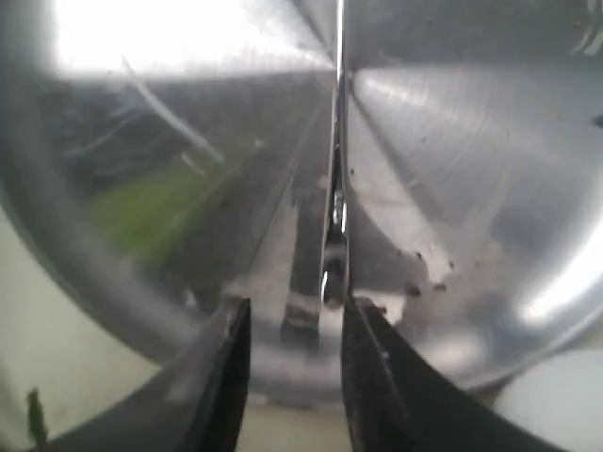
Operator: Please tell me the depth of the spot at pixel (110, 344) as seen from the camera. Measure in m. Format: JSON
Robot: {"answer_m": 0.19}
Operator: Give the depth of the plate seen at (452, 122) relative to the camera. Measure in m. Format: JSON
Robot: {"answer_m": 0.17}
Operator: Which is at less depth: the spot at pixel (349, 304) or the thin spoon handle seen at (336, 188)? Format: JSON
Robot: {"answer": "spot at pixel (349, 304)"}
Operator: Is the spot at pixel (171, 133) in front of the spot at pixel (378, 385), as seen from the camera? Format: JSON
Robot: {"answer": false}
Operator: Find the depth of the spot at pixel (584, 94). Measure in m. Format: JSON
Robot: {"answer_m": 0.17}
